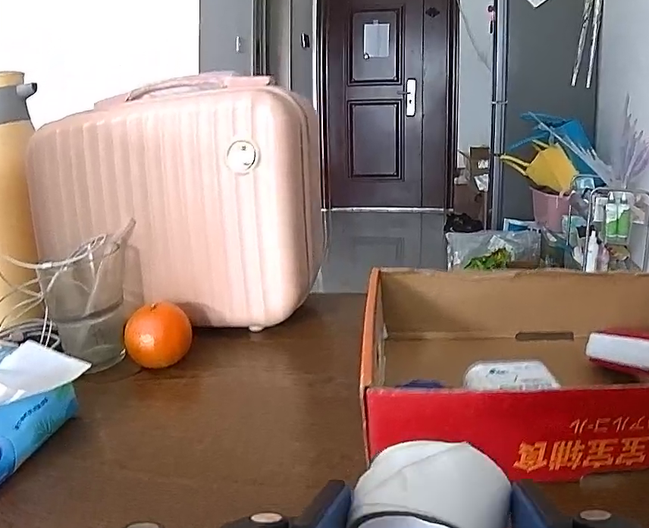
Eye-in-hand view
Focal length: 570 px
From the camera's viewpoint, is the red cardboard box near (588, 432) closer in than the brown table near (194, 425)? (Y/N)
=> Y
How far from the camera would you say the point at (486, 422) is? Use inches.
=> 11.6 inches
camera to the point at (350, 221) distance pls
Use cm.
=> 451.6 centimeters
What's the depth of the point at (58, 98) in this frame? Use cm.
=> 284.9 centimeters
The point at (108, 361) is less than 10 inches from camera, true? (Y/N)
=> N
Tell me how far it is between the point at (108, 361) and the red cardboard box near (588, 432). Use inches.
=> 16.7 inches
